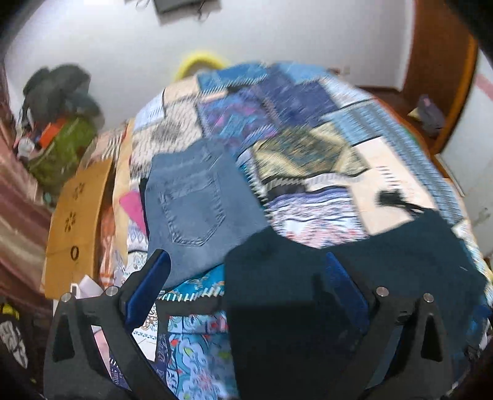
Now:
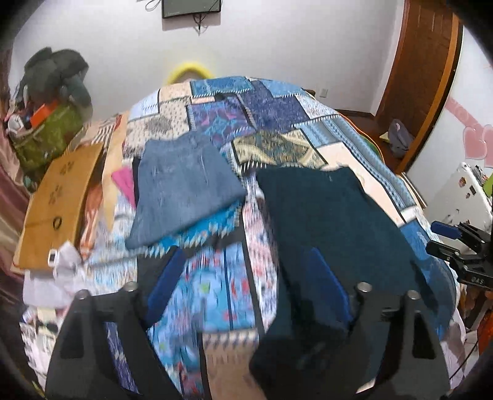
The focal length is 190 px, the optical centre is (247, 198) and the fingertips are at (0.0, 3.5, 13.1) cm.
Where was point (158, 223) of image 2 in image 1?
[172, 264]
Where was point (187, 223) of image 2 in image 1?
[203, 267]
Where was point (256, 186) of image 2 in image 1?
[284, 213]
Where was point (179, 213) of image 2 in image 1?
[193, 253]
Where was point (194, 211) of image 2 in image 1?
[210, 252]
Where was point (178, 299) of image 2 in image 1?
[199, 356]
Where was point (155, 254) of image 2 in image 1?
[172, 298]
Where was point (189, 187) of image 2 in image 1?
[202, 218]
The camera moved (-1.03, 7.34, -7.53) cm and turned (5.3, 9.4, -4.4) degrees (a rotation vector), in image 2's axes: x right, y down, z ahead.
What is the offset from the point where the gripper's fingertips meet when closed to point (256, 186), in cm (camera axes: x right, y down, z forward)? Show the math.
In image 1: (284, 213)
Lens distortion: small
With the camera's turn undone = (284, 213) rotated by (-5.3, -9.4, 4.4) degrees = (251, 232)
Parallax in y = 232 - 186 = 46 px
Pixels from centre = 232 - 198 = 34 px
Depth = (focal length * move down - pixels from centre * move ahead) / parallax = (190 * 7.34 - 34 * (-7.53)) / 46 = (1394.6 - (-256.02)) / 46 = 1650.62 / 46 = 35.9 cm
Right of the camera = (x - centre x) * depth / focal length = (256 - 247) * 35.9 / 190 = 1.7 cm
Down from the camera = (y - centre y) * depth / focal length = (186 - 198) * 35.9 / 190 = -2.3 cm
From the fingertips = (right, down, depth) - fingertips = (1.7, -2.3, 35.9) - (0.0, 3.5, 13.1) = (1.7, -5.8, 22.8) cm
If I closed now, would that point be between the fingertips? no
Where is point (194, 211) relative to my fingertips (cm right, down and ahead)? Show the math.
In image 1: (210, 252)
Lens distortion: small
With the camera's turn undone = (210, 252) rotated by (-5.3, -9.4, 4.4) degrees = (169, 270)
Parallax in y = 270 - 211 = 59 px
Pixels from centre = 270 - 198 = 72 px
Depth = (focal length * move down - pixels from centre * move ahead) / parallax = (190 * 7.34 - 72 * (-7.53)) / 59 = (1394.6 - (-542.16)) / 59 = 1936.76 / 59 = 32.8 cm
Right of the camera: about -9.3 cm
Down from the camera: about 2.3 cm
From the fingertips = (right, down, depth) - fingertips = (-9.3, 2.3, 32.8) - (0.0, 3.5, 13.1) = (-9.3, -1.2, 19.7) cm
If I closed now, would that point be between the fingertips? no
